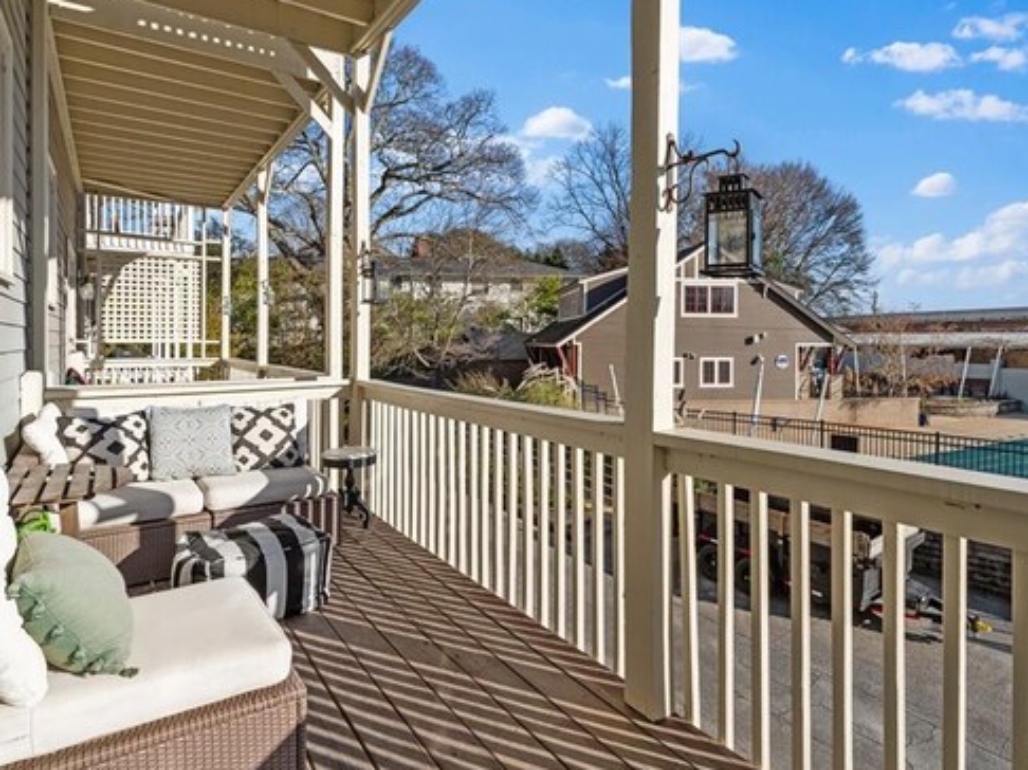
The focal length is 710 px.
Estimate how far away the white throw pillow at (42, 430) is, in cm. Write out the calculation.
Endpoints: (44, 404), (55, 466)
Physical span ≈ 30.9 cm
Span in the image = √((55 − 44)² + (466 − 404)²) = 63 px
Depth = focal length × physical span ÷ span in the image = 710 × 30.9 ÷ 63 = 348.2 cm
